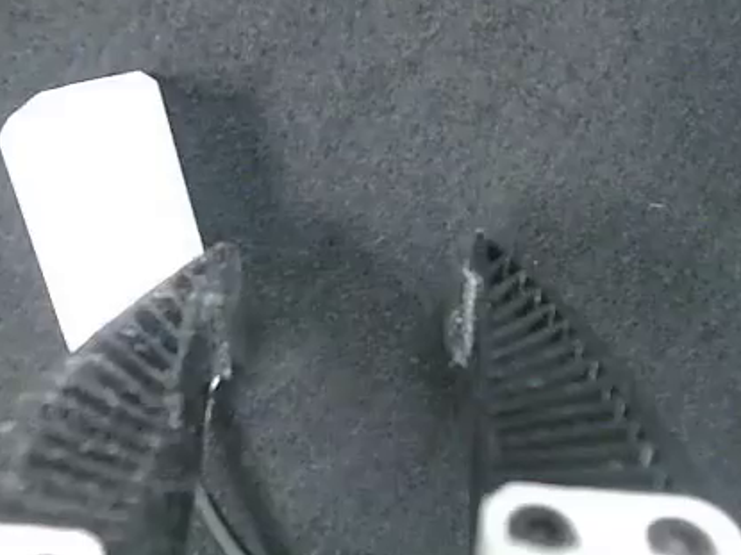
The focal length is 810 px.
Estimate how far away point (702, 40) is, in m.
0.150
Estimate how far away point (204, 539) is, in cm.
15.5
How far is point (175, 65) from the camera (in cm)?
14.0
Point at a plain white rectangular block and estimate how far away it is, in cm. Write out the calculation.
Pixel: (104, 202)
Endpoints: (27, 231), (182, 179)
Apparent size = sqrt((182 - 27)^2 + (231 - 179)^2) = 163 px
Physical size: about 2.7 cm
Distance from the camera = focal length * physical size / apparent size = 810 * 2.7 / 163 = 13.4 cm
